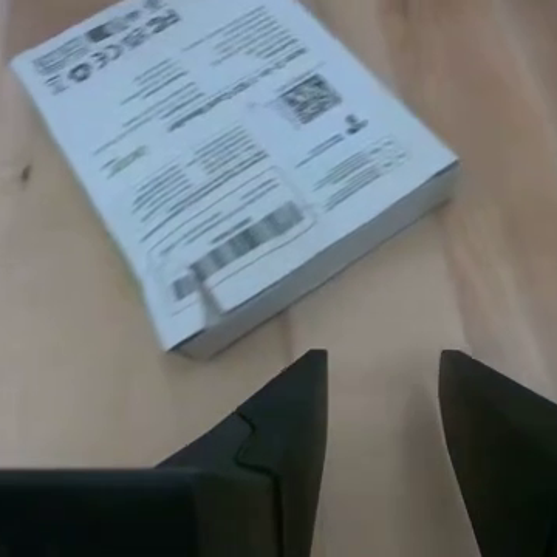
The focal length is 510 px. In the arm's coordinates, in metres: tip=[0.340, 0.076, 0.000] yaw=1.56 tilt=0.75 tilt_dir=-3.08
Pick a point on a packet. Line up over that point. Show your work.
Packet: at (228, 163)
Where the gripper would land: (385, 383)
Error right in the picture: about -0.041 m
Error up in the picture: about 0.056 m
Picture right, in the arm's axes = (cos(yaw), sin(yaw)) = (cos(1.56), sin(1.56)) = (0.011, 1.000)
Picture up, in the arm's axes = (-sin(yaw), cos(yaw)) = (-1.000, 0.011)
Move = error right * picture right + error up * picture up = -0.041 * (0.011, 1.000) + 0.056 * (-1.000, 0.011) = (-0.056, -0.040) m
Goal = tip + move = (0.340, 0.076) + (-0.056, -0.040) = (0.284, 0.036) m
Length of the move = sqrt((-0.056)^2 + (-0.040)^2) = 0.069 m
Lined up before the move (within 0.02 m)? 0.069 >= 0.02, so no
